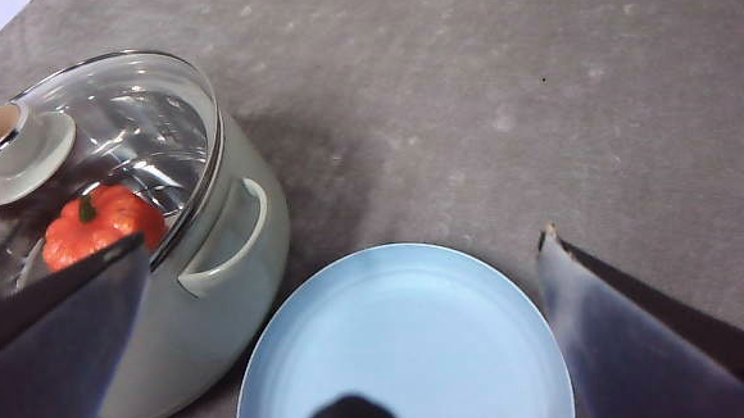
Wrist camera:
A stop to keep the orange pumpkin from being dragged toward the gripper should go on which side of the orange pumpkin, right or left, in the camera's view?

Right.

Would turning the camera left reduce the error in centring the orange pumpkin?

Yes.

